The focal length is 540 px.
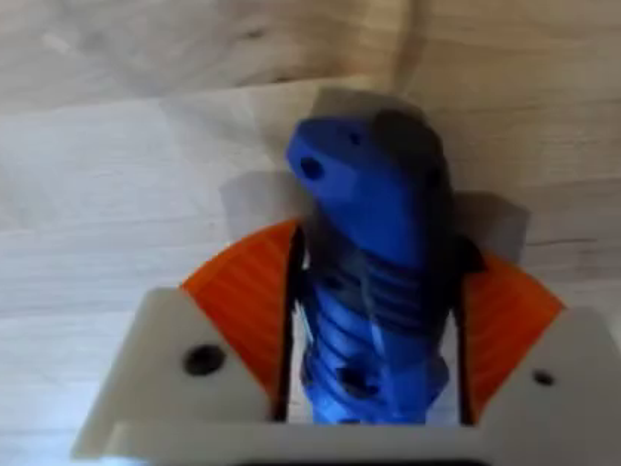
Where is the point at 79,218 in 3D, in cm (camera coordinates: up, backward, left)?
(0.5, -21.4, 8.6)

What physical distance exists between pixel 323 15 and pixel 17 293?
0.179m

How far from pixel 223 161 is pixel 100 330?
0.112m

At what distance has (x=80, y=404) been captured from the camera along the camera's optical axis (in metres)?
0.292

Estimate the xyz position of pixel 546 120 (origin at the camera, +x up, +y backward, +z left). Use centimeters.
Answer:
(3.5, -16.4, -7.4)

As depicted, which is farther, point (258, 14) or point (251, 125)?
point (251, 125)

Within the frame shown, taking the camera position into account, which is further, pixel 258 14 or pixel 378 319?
pixel 378 319

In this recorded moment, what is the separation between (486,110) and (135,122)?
114mm

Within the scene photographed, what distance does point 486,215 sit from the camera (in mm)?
188

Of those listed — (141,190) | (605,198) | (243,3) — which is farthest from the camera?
(141,190)

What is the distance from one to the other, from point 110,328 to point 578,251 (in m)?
0.199

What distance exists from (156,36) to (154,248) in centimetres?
8.4

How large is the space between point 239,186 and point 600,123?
0.122m

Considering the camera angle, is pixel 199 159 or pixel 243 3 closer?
pixel 243 3

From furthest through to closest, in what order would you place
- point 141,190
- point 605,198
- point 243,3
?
point 141,190 → point 605,198 → point 243,3

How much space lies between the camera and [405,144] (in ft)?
0.557

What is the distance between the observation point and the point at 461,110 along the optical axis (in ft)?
0.544

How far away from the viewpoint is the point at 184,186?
0.198 metres

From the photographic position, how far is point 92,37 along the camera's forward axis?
0.554 ft

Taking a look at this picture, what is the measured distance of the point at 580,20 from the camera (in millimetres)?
144

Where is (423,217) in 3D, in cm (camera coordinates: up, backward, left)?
(0.5, -16.9, -3.6)

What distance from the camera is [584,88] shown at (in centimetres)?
15.6

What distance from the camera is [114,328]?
251 mm
